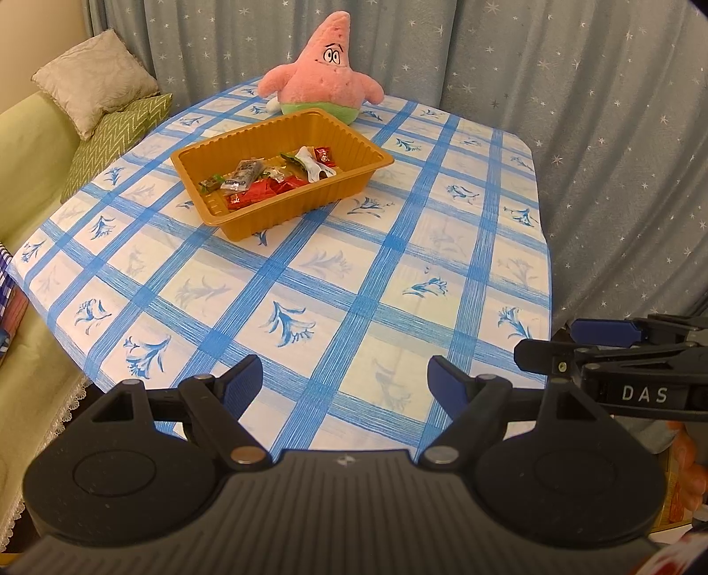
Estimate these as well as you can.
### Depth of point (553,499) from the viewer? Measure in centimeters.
4.0 cm

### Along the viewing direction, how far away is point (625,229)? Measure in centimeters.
72.9 cm

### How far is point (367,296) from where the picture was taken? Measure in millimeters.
370 mm

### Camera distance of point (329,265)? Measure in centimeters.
39.5 cm

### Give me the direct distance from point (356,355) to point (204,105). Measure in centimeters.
72.4 cm

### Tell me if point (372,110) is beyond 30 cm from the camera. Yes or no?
yes

